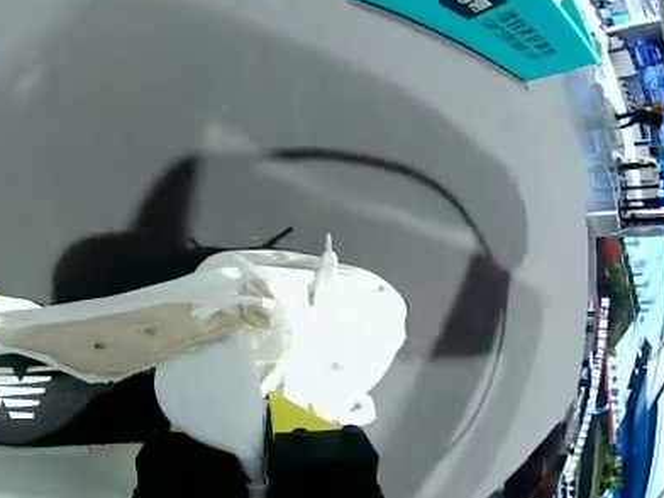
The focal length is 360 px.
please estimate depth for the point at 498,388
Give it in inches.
Approx. 15in
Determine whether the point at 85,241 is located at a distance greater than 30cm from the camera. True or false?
False
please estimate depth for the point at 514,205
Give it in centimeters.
Approx. 40cm
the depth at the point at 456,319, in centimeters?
Approx. 32cm
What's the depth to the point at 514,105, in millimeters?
Approx. 423mm
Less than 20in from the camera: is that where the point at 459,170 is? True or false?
True
